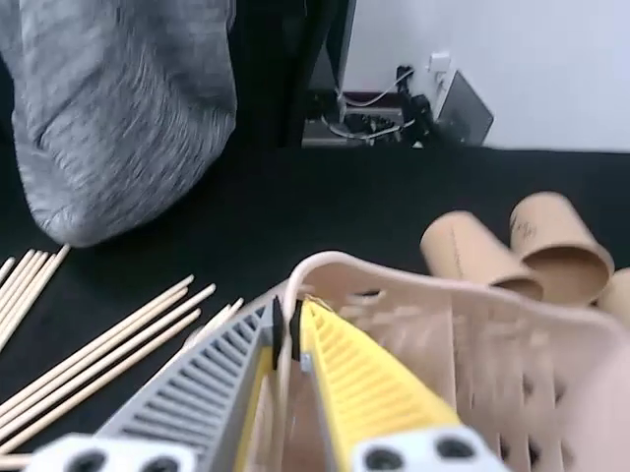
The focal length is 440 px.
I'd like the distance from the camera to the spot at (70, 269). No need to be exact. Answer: 36 cm
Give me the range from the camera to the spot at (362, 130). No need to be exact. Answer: 153 cm
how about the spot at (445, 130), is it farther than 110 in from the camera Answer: No
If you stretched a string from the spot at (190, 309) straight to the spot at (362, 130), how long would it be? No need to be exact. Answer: 128 cm
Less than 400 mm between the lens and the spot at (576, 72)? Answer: No
